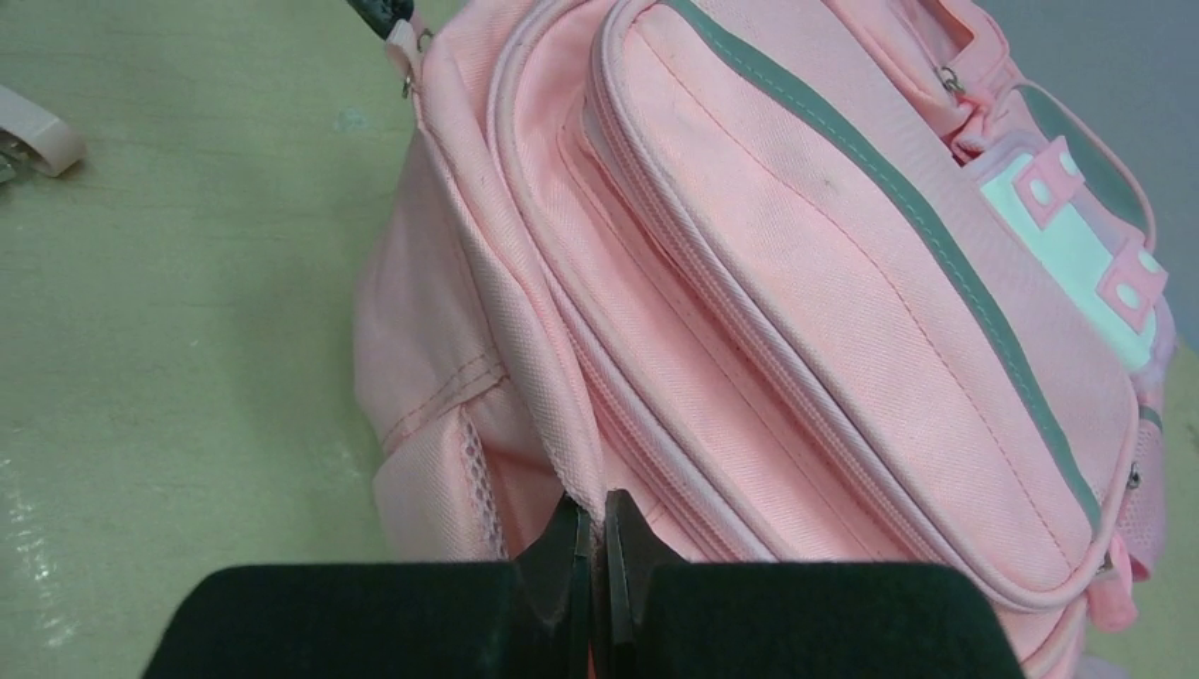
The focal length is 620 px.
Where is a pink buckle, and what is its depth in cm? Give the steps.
Location: (1051, 180)
Opposite edges: (1031, 161), (1069, 199)
Span in pixels = √((1069 − 1031)² + (199 − 161)²) = 54 px
Physical span ≈ 2.2 cm
Distance from the camera = focal length × physical span / span in pixels = 620 × 2.2 / 54 = 25.3 cm
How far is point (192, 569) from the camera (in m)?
0.21
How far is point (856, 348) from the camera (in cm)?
15.8
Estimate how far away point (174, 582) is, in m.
0.21
